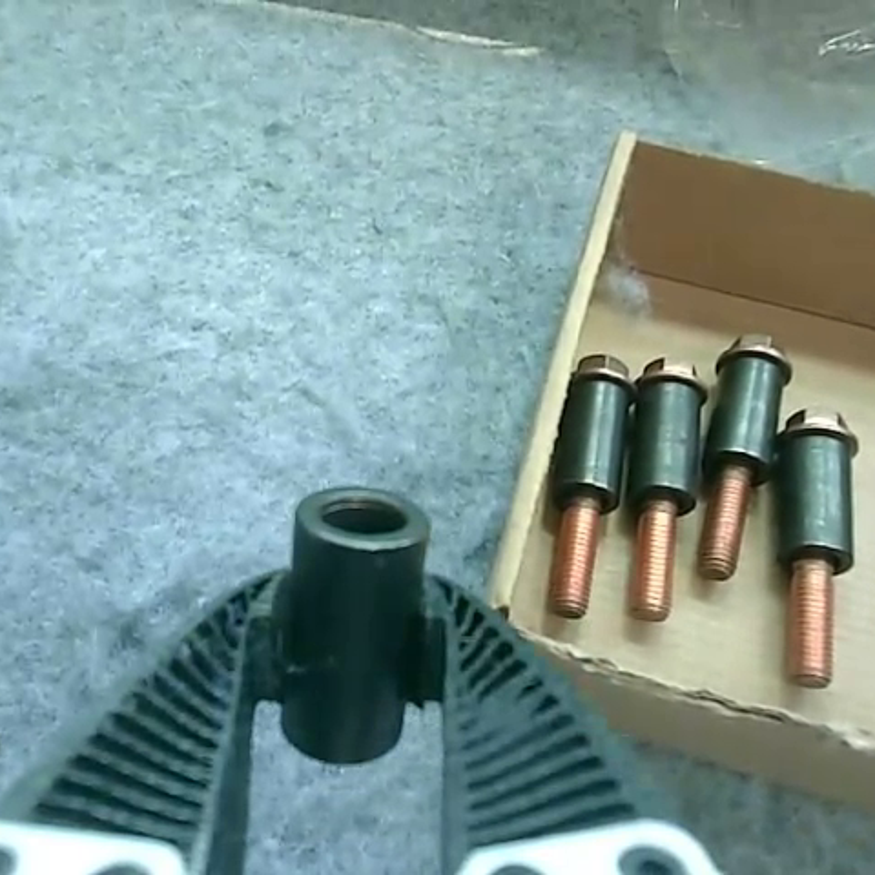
Q: Tell me the actual length of the black sleeve at pixel [360, 622].
A: I'd guess 40 millimetres.
Q: Is the black sleeve at pixel [360, 622]'s width under 50 millimetres? (yes/no)
A: Yes
Q: So how far away from us is the box at pixel [775, 239] in this picture?
A: It's 245 millimetres away.
